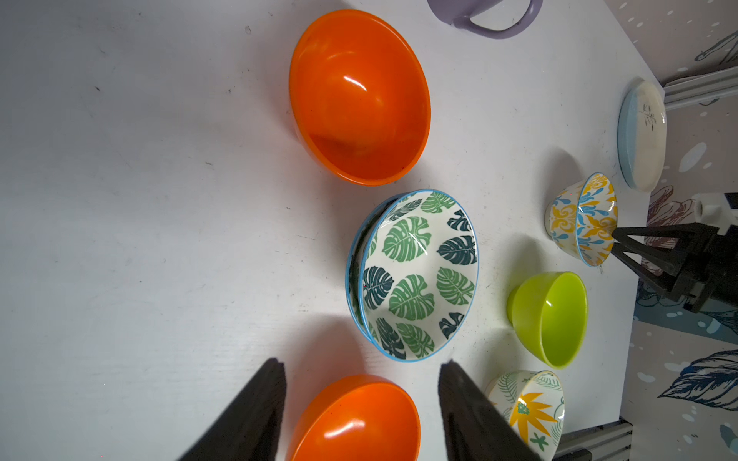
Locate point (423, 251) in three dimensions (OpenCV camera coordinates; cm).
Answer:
(5.5, 2.3, 24.5)

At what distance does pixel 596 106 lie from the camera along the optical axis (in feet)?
1.494

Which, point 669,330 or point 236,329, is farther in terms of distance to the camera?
point 669,330

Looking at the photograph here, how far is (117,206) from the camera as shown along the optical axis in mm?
164

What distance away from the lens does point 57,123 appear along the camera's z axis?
15.1cm

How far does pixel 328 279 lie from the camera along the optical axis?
0.231 meters

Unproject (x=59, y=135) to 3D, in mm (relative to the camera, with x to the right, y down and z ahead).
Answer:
(-179, -50, 151)

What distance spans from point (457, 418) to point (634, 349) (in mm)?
828

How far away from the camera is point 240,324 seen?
0.653 ft

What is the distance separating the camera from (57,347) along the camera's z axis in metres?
0.154

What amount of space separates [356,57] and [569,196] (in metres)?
0.328

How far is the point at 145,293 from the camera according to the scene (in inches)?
6.77

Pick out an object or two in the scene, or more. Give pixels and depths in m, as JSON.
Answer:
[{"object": "leaf bowl", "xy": [419, 276], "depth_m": 0.245}]

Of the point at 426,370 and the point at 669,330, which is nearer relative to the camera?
the point at 426,370

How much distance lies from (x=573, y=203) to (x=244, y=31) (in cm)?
40.2

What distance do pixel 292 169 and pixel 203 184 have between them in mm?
65

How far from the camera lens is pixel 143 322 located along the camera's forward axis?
0.564 ft
